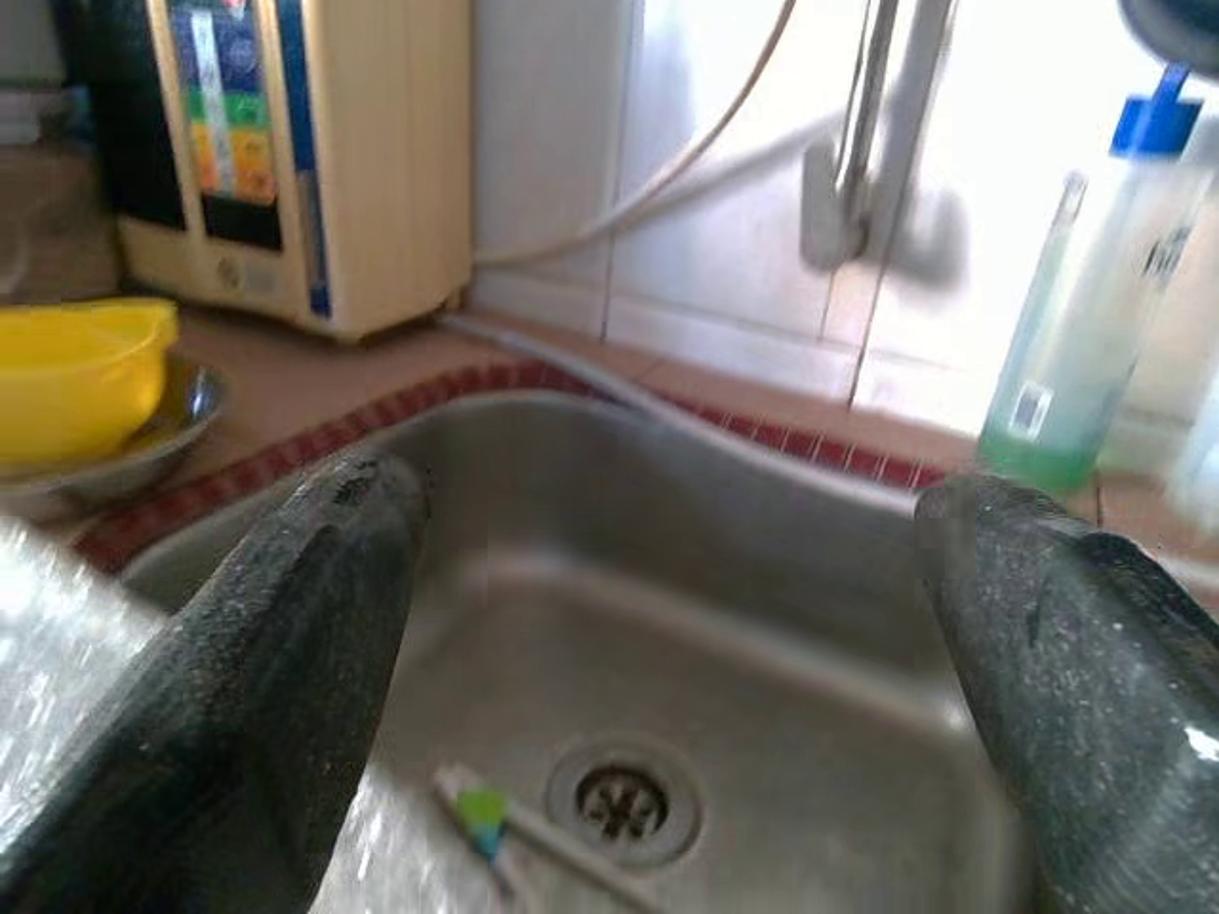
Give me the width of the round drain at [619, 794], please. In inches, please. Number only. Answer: 3.4
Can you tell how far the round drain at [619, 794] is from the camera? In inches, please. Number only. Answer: 16.9
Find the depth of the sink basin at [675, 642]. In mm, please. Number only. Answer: 519
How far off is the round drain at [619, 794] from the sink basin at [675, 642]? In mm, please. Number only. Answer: 116
